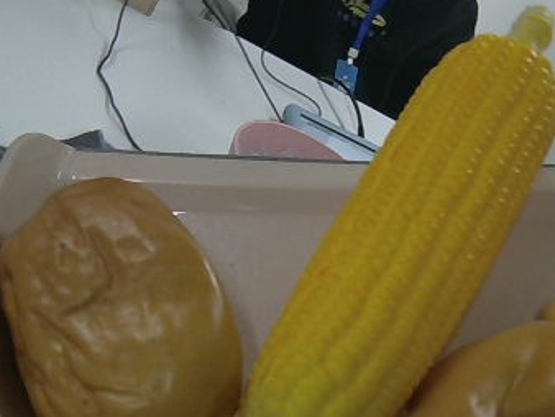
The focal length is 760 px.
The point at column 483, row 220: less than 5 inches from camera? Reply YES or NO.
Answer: NO
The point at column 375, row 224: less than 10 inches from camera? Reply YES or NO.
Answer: YES
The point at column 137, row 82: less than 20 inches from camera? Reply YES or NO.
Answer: NO
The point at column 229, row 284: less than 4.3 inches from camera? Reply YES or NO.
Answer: NO
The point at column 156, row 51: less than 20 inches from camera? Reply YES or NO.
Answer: NO
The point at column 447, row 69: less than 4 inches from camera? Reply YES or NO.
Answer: NO
